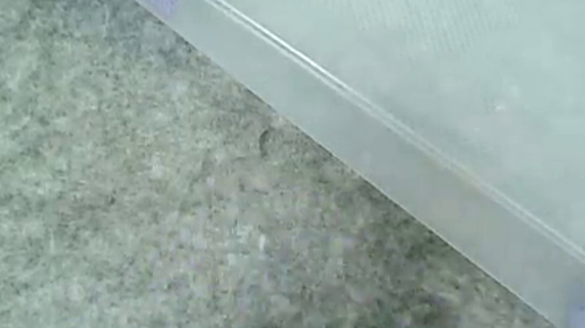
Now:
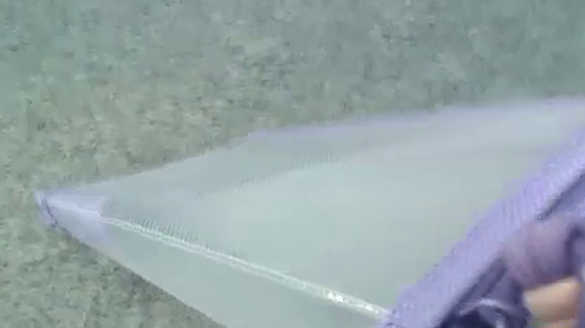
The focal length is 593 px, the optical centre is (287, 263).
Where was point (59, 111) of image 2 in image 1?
out of view
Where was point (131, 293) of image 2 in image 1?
[25, 15]
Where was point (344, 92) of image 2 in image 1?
out of view
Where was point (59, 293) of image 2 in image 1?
out of view
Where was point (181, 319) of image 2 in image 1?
[103, 77]
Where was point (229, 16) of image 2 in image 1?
out of view
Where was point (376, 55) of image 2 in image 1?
out of view
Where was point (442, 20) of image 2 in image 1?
out of view
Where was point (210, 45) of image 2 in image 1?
out of view
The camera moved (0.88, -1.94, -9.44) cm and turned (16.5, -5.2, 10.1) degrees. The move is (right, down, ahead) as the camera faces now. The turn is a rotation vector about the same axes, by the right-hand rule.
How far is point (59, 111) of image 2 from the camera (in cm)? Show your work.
Same point in image 1: out of view, so can't triangulate
Depth ≈ 34.9 cm
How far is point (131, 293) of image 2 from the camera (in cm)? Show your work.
Same point in image 1: (25, 15)
Lens distortion: small
With the camera's turn undone = (25, 15) rotated by (-16.5, 5.2, -10.1) degrees = (80, 242)
Shift in x = 80 - 131 = -51 px
Pixels from centre = 80 - 287 = -207 px
Depth = (focal length × move right - pixels from centre × move ahead) / shift = (593 × 0.88 - (-207) × (-9.44)) / (-51) = (521.84 - 1954.08) / (-51) = -1432.24 / (-51) = 28.1 cm
